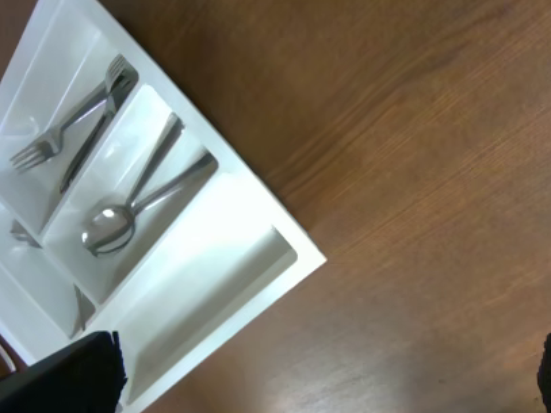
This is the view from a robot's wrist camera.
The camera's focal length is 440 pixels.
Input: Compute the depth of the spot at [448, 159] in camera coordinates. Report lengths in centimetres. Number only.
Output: 34.0
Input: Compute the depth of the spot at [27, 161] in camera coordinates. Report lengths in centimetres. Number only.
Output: 52.0
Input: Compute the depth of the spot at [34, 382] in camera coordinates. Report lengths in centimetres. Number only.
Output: 7.5
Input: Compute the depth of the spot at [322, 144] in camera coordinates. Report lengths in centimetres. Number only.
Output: 38.3
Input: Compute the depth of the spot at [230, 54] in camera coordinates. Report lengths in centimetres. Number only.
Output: 39.4
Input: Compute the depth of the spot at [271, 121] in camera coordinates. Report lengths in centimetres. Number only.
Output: 39.7
